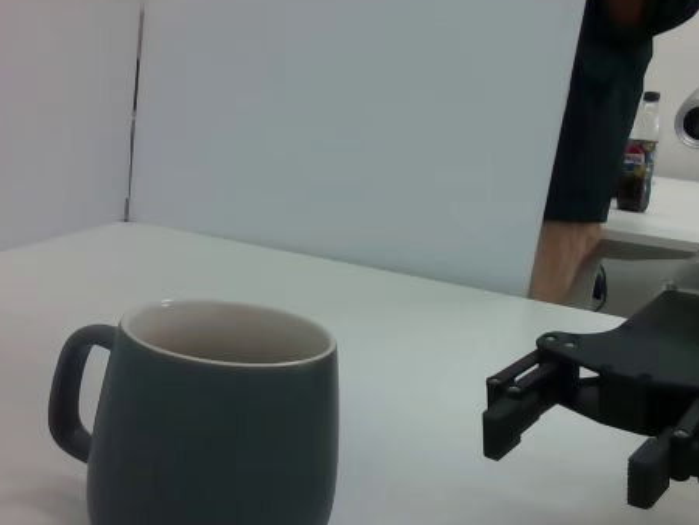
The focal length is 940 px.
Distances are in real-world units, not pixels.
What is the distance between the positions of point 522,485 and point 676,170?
2.118m

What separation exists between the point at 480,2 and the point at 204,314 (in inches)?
21.16

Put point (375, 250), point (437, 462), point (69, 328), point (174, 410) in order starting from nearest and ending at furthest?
point (174, 410)
point (437, 462)
point (69, 328)
point (375, 250)

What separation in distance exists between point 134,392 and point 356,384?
26.6 cm

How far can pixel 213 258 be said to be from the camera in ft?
2.832

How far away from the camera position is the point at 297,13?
0.879 m

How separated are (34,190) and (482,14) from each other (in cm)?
41.3

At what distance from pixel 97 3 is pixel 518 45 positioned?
1.209 feet

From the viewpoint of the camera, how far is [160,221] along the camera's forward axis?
3.148 feet

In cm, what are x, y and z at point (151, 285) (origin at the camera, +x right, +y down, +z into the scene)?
(-15.7, 1.8, 74.5)

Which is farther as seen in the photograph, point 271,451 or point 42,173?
point 42,173

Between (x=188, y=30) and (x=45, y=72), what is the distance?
0.174 m

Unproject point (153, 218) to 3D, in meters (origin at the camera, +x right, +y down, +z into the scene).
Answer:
(-0.200, -0.045, 0.962)

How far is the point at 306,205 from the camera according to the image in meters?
0.915

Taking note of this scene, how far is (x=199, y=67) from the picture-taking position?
0.915m

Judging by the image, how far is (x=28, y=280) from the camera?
715mm

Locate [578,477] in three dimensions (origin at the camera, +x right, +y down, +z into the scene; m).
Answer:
(0.118, 0.111, 0.491)

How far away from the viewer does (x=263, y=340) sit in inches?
15.30

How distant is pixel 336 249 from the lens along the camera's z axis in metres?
0.915

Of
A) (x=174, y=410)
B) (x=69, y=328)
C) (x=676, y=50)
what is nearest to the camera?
(x=174, y=410)

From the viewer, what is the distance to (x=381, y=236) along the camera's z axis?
0.901 meters

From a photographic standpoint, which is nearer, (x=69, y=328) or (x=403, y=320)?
(x=69, y=328)

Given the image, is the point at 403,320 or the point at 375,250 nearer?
the point at 403,320
